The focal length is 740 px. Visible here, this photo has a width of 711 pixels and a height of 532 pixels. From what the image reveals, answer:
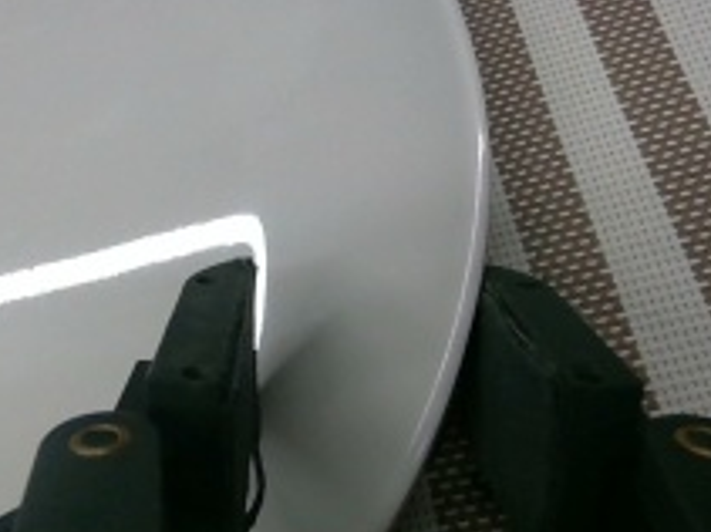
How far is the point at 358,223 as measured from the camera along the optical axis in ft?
0.326

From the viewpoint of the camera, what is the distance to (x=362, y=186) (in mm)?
101

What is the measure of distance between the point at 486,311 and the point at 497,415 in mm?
12

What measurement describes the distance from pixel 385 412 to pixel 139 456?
32 millimetres

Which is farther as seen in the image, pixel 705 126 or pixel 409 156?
pixel 705 126

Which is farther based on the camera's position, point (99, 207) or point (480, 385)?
point (99, 207)

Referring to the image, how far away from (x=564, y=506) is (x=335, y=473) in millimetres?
26

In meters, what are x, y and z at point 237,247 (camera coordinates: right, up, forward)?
(-0.018, 0.003, 0.111)

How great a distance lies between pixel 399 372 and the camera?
3.45 inches

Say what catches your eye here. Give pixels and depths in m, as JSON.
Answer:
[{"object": "plate", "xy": [5, 122], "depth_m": 0.147}]

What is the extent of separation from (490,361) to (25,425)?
68mm

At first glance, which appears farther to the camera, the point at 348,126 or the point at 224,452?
the point at 348,126

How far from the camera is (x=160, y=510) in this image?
59 millimetres

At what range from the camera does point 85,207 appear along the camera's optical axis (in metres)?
0.127

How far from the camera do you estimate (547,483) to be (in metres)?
0.072

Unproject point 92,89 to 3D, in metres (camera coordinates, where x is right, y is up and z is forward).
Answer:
(-0.053, 0.036, 0.143)

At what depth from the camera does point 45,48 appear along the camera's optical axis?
154 mm

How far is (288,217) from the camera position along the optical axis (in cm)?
10.9
